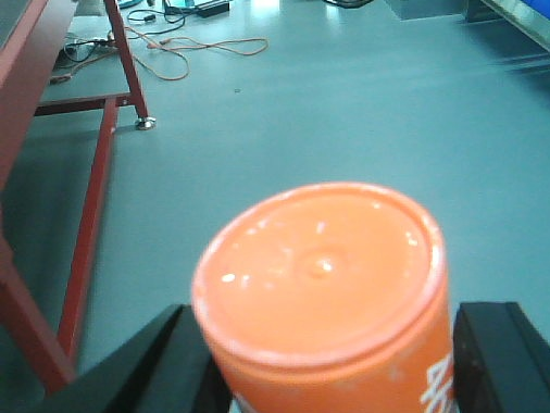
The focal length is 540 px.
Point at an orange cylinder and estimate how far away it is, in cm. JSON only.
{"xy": [321, 273], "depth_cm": 10.4}
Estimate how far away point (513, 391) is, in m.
0.089
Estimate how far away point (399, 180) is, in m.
1.826
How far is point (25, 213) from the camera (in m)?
1.725
